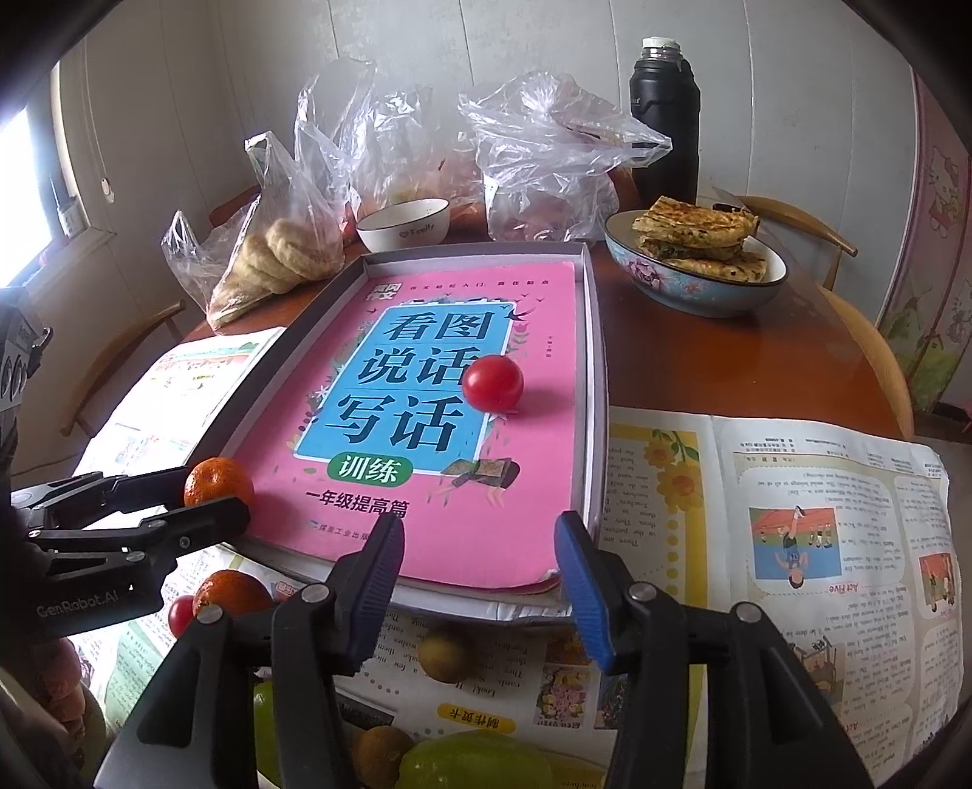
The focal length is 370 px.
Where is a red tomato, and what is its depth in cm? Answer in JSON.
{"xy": [494, 379], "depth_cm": 18.6}
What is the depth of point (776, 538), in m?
0.14
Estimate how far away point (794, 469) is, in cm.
15.7
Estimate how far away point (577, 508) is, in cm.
15.9
